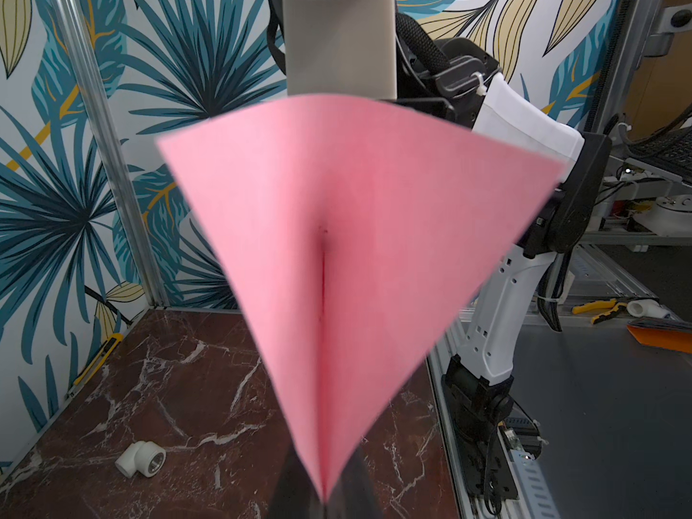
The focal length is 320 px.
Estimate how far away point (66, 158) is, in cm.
66.7
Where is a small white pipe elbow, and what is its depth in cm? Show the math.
Position in the image: (140, 459)
Opposite edges: (128, 447), (156, 473)
Size in the image = sqrt((156 - 128)^2 + (473 - 447)^2) = 38 px
Actual size: about 6.0 cm
Distance from the camera = focal length * actual size / size in the image = 320 * 6.0 / 38 = 50.5 cm
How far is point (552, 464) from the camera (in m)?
0.508
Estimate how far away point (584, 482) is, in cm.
48.4
